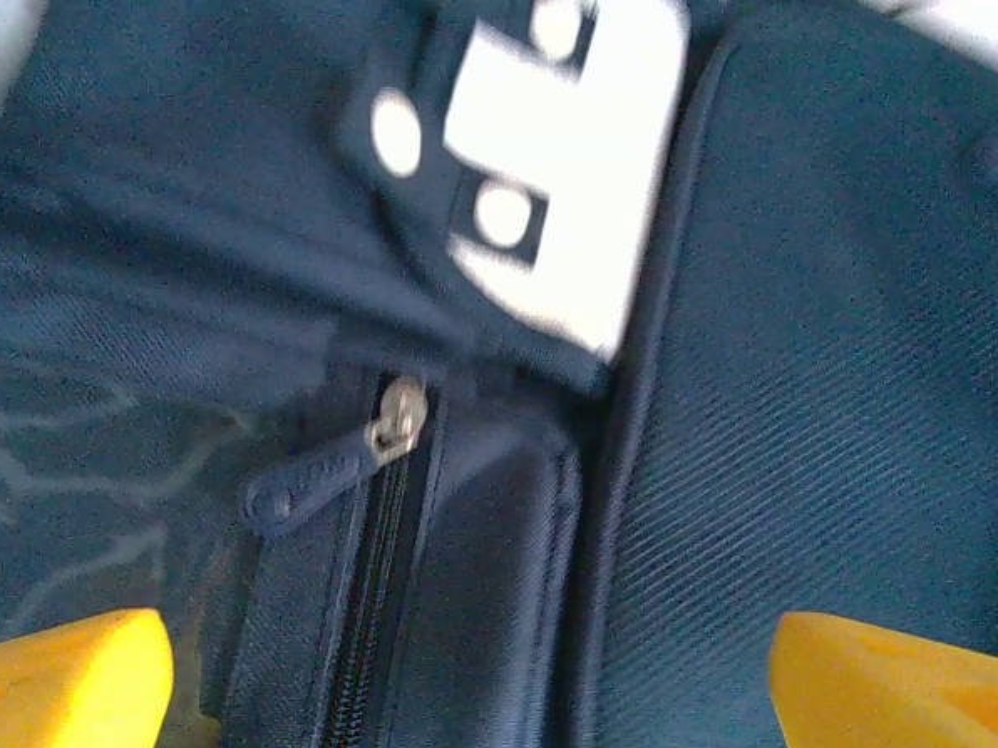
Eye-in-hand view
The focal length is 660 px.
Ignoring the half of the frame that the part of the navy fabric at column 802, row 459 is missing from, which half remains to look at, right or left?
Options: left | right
right
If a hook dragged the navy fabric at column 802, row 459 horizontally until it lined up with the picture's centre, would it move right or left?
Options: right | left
left
